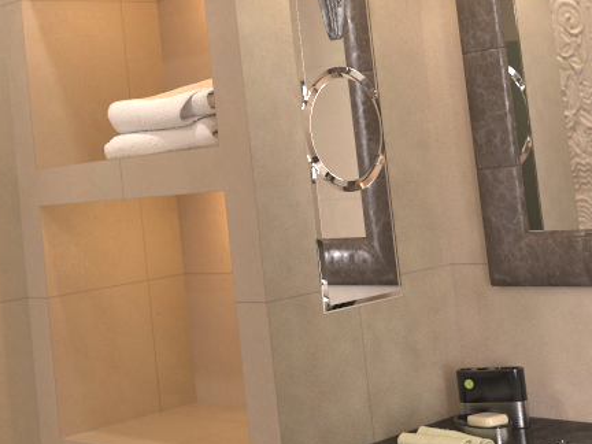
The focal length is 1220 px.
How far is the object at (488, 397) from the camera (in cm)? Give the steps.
Endpoints: (458, 396), (527, 396)
Actual size ~ 12.4 cm
Size in pixels = 527 - 458 = 69 px
Depth = focal length * actual size / size in pixels = 1220 * 12.4 / 69 = 219.2 cm
